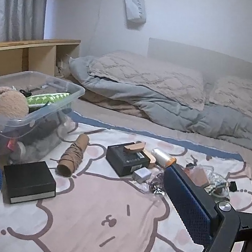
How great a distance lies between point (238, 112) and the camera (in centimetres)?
87.8

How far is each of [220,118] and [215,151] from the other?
8.64 inches

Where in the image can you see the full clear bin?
(20, 111)

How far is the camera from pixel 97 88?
99.6 cm

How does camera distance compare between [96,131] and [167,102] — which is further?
[167,102]

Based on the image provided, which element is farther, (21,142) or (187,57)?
(187,57)

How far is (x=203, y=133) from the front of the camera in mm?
901

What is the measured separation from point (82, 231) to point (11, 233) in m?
0.14

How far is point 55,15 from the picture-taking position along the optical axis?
135.5cm

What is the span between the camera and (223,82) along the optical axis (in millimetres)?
1004

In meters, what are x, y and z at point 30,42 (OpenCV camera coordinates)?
(-0.512, -0.466, 0.883)

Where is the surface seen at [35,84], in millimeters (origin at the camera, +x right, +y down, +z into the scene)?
(-352, -164, 671)

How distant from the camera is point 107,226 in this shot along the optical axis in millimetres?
364

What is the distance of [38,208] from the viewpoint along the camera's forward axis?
364 mm

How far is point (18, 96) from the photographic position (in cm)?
43.6

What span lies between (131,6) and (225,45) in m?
0.72

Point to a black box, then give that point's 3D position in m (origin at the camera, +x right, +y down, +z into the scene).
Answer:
(29, 185), at (-0.204, 0.136, 0.365)

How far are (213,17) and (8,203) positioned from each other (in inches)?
58.82

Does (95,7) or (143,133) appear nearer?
(143,133)
